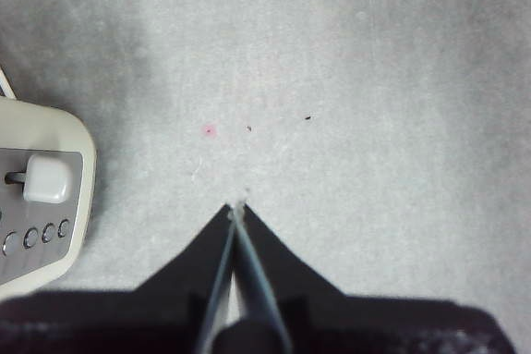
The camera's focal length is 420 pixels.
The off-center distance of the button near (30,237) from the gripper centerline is 0.14 m to the left.
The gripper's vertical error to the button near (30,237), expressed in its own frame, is 0.09 m down.
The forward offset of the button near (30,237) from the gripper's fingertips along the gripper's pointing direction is 0.11 m.
